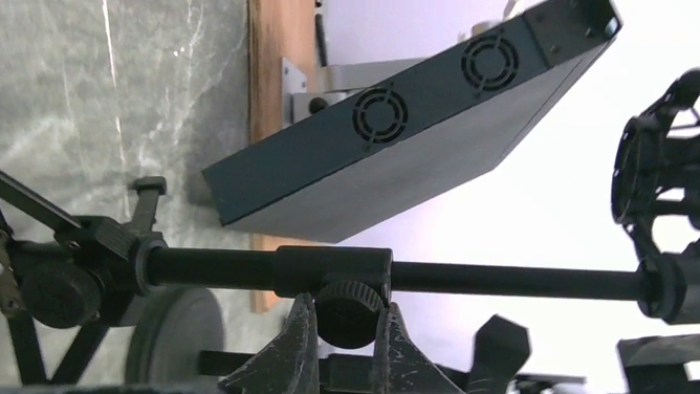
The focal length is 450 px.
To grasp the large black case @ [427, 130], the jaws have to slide right.
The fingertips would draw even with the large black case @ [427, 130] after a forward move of 17cm.
